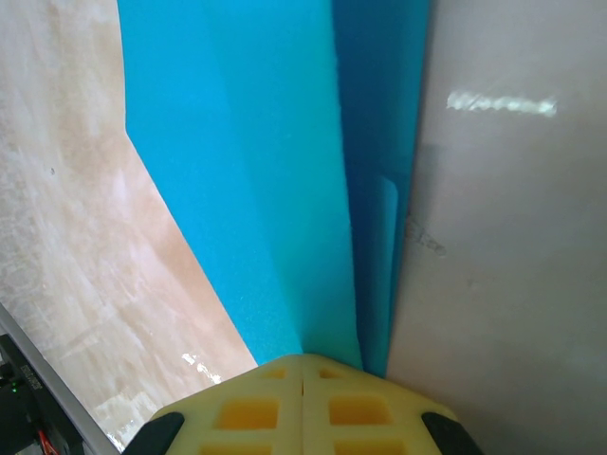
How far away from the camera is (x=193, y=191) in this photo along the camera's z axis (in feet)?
0.34

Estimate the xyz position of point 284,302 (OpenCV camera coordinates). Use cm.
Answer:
(-0.5, 1.7, 9.1)

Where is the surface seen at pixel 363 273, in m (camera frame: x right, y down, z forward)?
(0.012, 0.008, 0.073)

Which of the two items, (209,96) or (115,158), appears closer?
(209,96)

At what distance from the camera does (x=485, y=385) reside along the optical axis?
6.4 centimetres

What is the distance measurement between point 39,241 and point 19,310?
14.4 cm

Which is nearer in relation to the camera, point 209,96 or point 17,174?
point 209,96

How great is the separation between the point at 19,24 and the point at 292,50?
0.504 ft

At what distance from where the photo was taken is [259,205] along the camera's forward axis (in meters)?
0.09

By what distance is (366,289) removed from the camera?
73 millimetres

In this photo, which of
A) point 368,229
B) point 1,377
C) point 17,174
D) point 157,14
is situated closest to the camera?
point 368,229

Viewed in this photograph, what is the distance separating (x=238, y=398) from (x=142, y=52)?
89 mm

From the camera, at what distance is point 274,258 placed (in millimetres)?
88

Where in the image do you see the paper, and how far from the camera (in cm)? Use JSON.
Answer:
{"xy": [247, 171], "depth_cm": 8.6}

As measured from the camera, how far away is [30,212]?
0.713ft

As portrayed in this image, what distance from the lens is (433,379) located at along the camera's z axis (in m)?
0.07

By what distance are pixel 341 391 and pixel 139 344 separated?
0.396 ft

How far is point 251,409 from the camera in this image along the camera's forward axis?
0.233 feet
